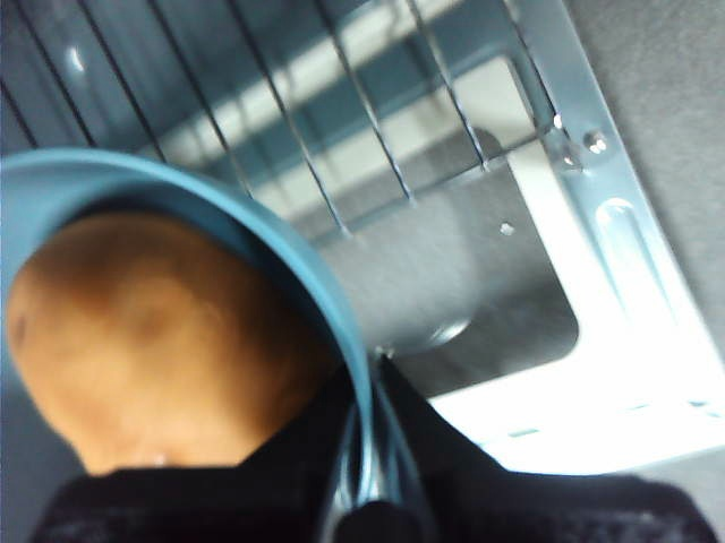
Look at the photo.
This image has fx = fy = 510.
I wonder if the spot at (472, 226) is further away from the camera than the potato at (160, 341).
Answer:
Yep
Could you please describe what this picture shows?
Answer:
A dark gripper is at the rim of a blue bowl holding a rounded orange-brown item, with a metal wire rack and frame beneath it.
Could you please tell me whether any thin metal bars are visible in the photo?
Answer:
Yes, several thin metal bars are visible.
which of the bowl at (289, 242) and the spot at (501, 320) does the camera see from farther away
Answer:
The spot at (501, 320)
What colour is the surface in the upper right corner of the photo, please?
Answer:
The surface in the upper right corner is grey.
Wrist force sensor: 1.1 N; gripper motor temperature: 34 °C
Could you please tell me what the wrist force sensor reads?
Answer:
The wrist force sensor reads 1.1 N.
